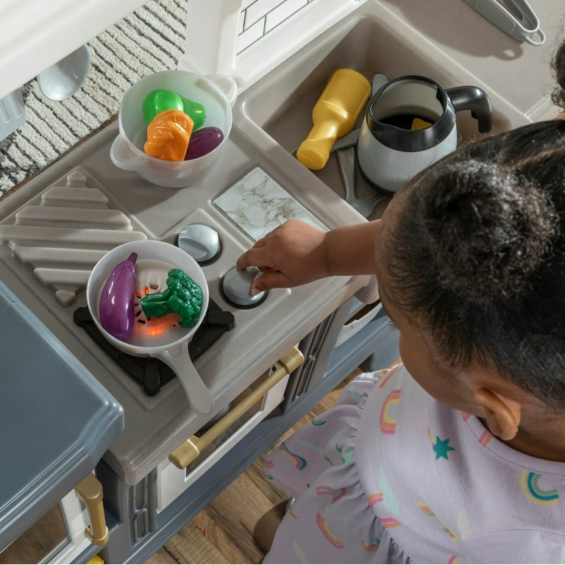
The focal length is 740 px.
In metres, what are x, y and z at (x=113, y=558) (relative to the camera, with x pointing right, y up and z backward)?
(-0.25, -0.41, -1.09)

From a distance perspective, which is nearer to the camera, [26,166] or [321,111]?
[321,111]

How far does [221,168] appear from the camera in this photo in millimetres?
908

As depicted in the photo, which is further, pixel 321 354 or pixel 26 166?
pixel 26 166

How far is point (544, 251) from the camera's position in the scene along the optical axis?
1.42 feet

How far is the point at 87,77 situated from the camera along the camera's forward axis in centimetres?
156

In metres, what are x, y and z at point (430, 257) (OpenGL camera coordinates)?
(0.10, 0.02, -0.48)

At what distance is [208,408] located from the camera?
2.43 ft

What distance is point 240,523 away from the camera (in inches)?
54.2

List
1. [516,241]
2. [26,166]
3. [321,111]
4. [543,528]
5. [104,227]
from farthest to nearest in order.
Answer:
[26,166] → [321,111] → [104,227] → [543,528] → [516,241]

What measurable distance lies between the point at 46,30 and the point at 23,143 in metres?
1.01

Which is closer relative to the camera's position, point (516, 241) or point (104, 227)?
point (516, 241)

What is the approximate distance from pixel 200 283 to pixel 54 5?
32 centimetres

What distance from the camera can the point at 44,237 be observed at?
2.63ft

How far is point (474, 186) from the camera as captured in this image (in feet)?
1.44

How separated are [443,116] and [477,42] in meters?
0.25

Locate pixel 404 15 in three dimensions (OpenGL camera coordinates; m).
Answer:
(0.18, 0.39, -1.10)

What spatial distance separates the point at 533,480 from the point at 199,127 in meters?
0.52

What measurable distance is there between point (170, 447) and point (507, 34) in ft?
2.55

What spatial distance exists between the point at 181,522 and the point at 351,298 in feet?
1.78

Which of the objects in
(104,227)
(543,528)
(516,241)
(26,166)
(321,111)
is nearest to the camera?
(516,241)

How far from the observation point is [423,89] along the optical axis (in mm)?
956

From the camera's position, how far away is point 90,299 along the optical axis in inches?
29.7
